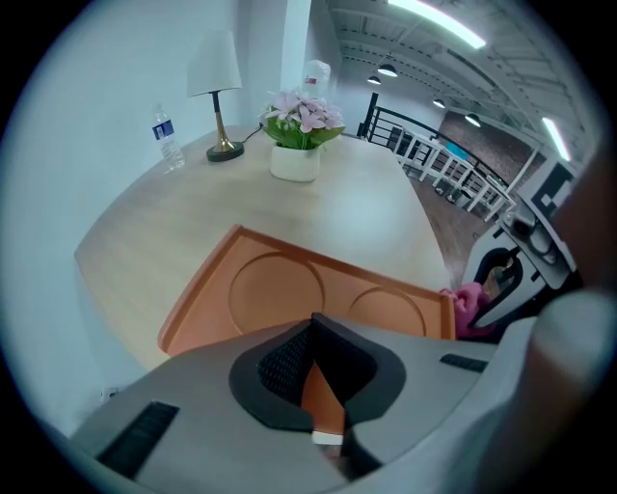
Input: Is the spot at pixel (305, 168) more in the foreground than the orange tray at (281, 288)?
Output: No
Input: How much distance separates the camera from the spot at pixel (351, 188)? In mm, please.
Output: 346 mm
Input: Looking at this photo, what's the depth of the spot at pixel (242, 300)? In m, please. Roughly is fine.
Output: 0.11 m
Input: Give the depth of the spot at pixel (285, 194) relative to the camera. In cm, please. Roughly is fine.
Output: 30 cm
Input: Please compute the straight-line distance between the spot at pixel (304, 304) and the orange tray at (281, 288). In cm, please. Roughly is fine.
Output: 2 cm
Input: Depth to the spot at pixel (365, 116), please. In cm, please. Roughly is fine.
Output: 322 cm
